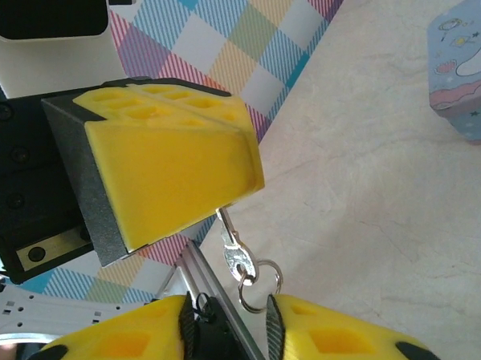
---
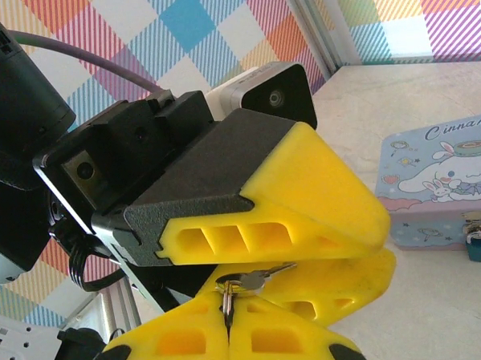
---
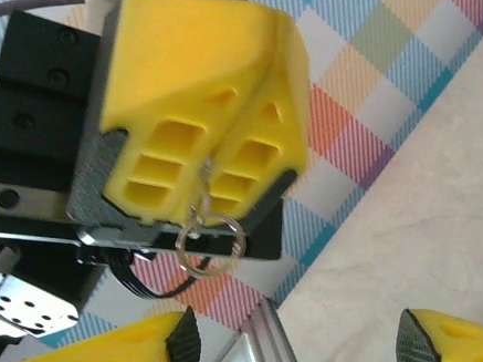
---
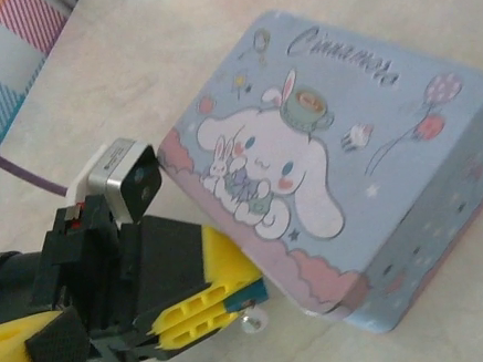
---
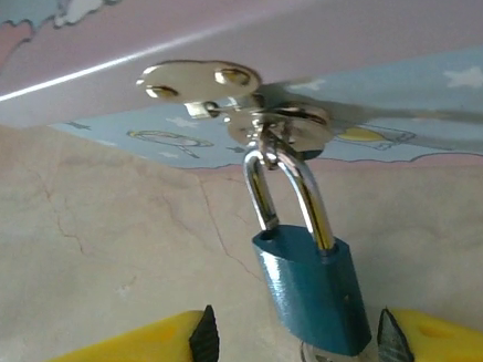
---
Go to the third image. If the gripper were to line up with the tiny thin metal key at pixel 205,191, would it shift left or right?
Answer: left
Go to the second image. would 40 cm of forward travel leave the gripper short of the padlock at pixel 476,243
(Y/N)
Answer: N.
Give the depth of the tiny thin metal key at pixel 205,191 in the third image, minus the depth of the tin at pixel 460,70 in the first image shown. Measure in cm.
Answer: -18.1
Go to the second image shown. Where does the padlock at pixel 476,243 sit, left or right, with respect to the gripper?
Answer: right
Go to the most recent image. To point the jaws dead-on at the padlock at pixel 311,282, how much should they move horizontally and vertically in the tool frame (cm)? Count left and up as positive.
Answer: [-0.3, 1.2]
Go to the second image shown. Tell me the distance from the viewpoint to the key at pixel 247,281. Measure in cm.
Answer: 9.8
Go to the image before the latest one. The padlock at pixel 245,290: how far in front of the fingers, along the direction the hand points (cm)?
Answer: 11.1
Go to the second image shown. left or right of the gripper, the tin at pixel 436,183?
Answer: right
